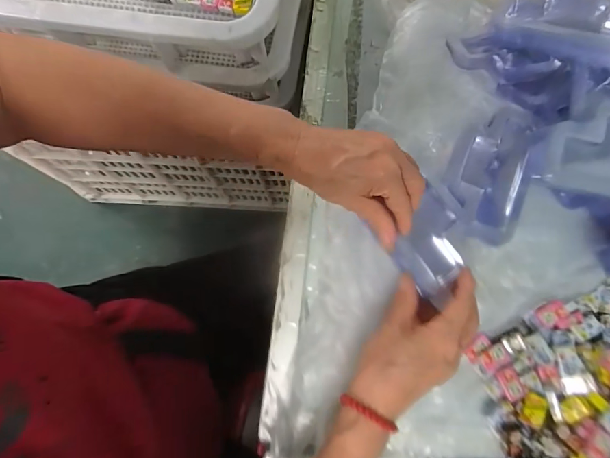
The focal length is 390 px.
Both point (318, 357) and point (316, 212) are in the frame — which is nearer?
point (318, 357)

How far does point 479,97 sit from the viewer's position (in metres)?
0.396

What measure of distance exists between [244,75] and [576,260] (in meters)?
0.387

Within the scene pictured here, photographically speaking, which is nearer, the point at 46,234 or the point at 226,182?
the point at 226,182

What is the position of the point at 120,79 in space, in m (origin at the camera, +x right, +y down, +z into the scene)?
(-0.124, -0.102, 0.276)

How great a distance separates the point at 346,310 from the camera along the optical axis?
0.355 meters

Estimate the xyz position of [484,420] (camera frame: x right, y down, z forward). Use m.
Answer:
(0.163, 0.173, 0.336)

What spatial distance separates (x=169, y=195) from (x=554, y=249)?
966 mm

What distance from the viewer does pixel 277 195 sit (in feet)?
3.284

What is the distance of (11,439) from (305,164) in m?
0.227

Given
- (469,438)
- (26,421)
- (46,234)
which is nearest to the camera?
(26,421)

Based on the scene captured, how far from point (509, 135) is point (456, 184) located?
0.086 meters

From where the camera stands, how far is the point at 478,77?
0.396 meters

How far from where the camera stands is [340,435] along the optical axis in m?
0.265

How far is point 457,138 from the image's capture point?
38.9 cm

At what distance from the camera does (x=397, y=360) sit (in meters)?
0.277

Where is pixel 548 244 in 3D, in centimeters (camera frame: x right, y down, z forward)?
(23.8, 1.5, 35.8)

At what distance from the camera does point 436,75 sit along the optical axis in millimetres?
402

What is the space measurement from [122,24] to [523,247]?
1.406 feet

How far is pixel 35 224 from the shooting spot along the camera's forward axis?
43.15 inches

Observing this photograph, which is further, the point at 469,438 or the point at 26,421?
the point at 469,438

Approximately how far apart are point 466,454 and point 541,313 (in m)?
0.144

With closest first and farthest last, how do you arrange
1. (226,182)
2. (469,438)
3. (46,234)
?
(469,438), (226,182), (46,234)
